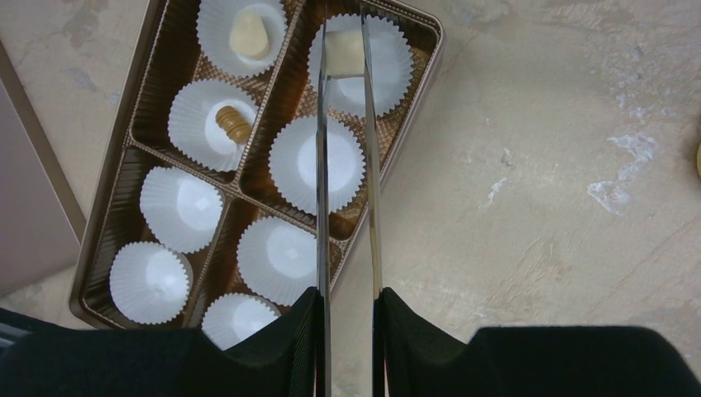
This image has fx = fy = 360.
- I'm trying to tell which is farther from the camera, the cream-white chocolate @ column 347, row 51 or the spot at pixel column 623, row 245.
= spot at pixel column 623, row 245
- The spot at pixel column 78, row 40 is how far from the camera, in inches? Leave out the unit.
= 12.9
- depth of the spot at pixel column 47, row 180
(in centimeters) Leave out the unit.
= 35.3
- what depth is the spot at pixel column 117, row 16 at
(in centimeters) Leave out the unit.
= 31.6
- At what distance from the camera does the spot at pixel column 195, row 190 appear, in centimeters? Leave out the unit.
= 30.5
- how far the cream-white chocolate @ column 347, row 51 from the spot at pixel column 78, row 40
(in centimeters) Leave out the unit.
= 30.9
